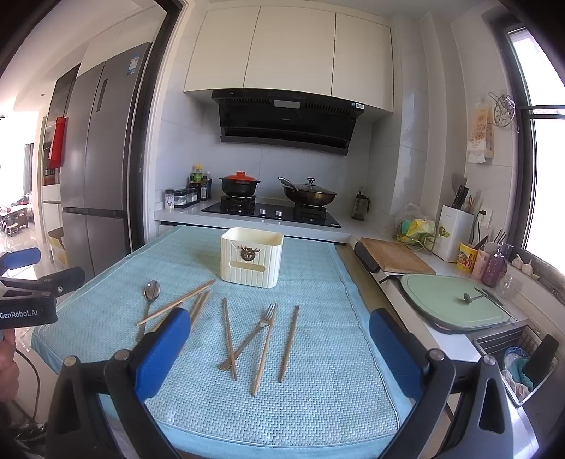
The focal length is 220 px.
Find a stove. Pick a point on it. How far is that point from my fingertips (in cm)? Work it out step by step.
Where the fingertips would meet: at (280, 304), depth ≈ 12.9 cm
Stove: at (230, 204), depth ≈ 124.3 cm
Forward = object depth - fingertip depth = 124.3 - 12.9 = 111.4 cm
Right of the fingertips ≈ -28.8 cm
Down from the fingertips ≈ -26.8 cm
Distance = √(forward² + right² + down²) = √(111.4² + (-28.8)² + (-26.8)²) = 118.1 cm
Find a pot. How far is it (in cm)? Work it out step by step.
Location: (242, 185)
Edges: (222, 184), (256, 184)
Apparent size = 256 - 222 = 34 px
Physical size ≈ 20.6 cm
Distance from the camera = focal length × physical size / apparent size = 220 × 20.6 / 34 = 133.3 cm
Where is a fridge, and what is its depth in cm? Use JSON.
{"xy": [97, 224], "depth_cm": 102.0}
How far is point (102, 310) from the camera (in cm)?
36.2
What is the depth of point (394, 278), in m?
0.558
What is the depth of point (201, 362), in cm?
31.7
